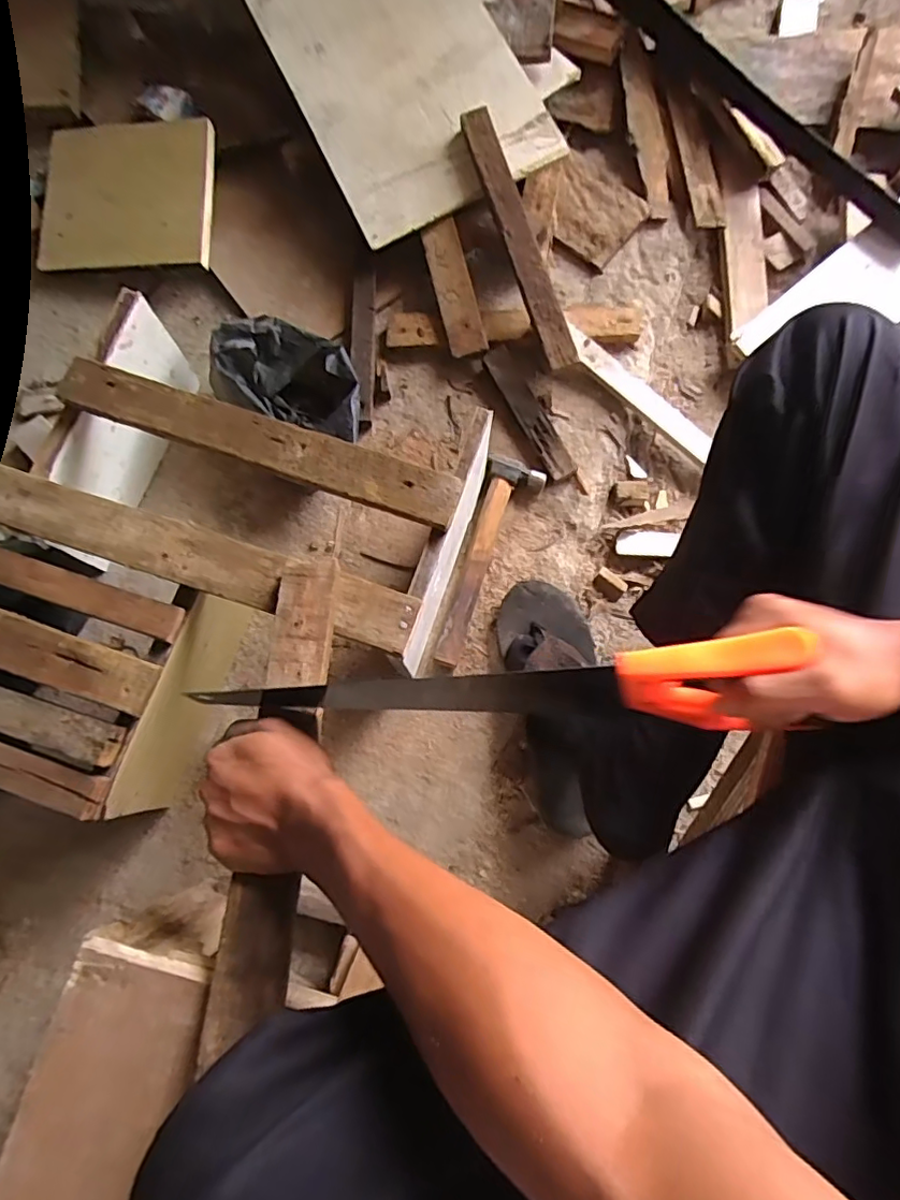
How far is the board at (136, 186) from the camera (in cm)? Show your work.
Endpoints: (44, 195), (213, 195)
Physical size ≈ 21.5 cm
Size in the image = 213 - 44 = 169 px
Focal length ≈ 600 px
Distance = focal length · physical size / size in the image = 600 · 21.5 / 169 = 76.3 cm
